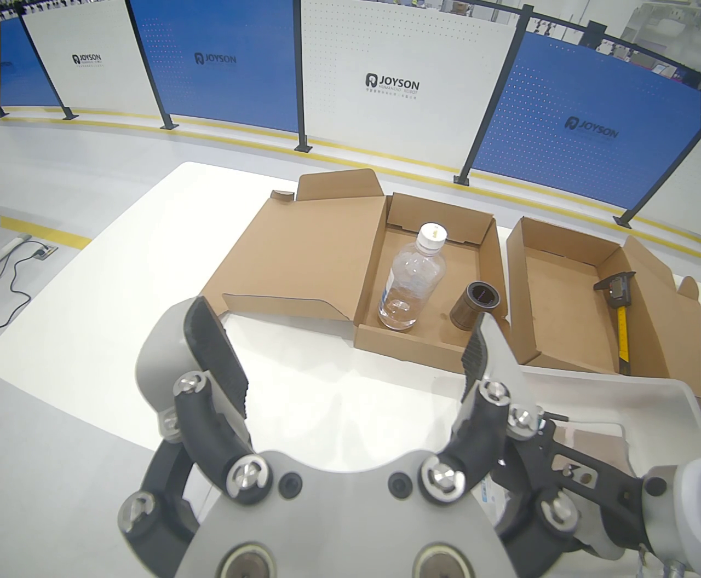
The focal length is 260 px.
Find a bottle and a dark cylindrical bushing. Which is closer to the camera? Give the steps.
Bottle: pixel (417, 270), depth ≈ 31.7 cm
Dark cylindrical bushing: pixel (480, 298), depth ≈ 39.9 cm
Depths: 31.7 < 39.9
Answer: bottle
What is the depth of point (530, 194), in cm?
213.1
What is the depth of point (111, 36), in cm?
198.9
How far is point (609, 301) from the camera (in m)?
0.45
